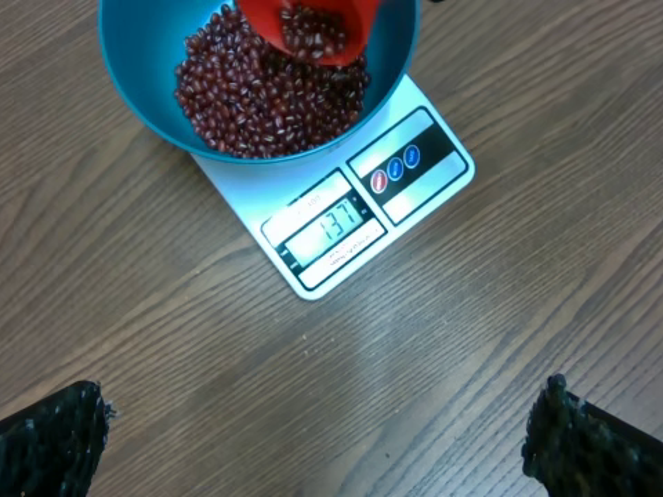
> How long would a straight line from the display @ x=326, y=220 to the point at x=611, y=97 be? Answer in a sentence.
The Euclidean distance from the display @ x=326, y=220 to the point at x=611, y=97 measures 0.235 m.
> Depth estimate for the display @ x=326, y=220, please. Answer in a sentence.
The camera sees the display @ x=326, y=220 at a depth of 0.302 m.
> Judge whether the white scale @ x=428, y=180 lies more than 0.7 m away from the camera. (Y/N)
N
> I want to know how far the point at x=430, y=420 is from the camera. Answer in a sentence.
From where the picture was taken, the point at x=430, y=420 is about 0.304 m away.
> Tell me which of the point at x=340, y=90 and the point at x=546, y=193 sits nearer to the lens. Answer in a sentence.
Looking at the point at x=340, y=90 and the point at x=546, y=193, the camera sits closer to the point at x=340, y=90.
> Depth estimate for the point at x=544, y=82, please. Answer in a sentence.
The distance from the camera to the point at x=544, y=82 is 0.337 m.
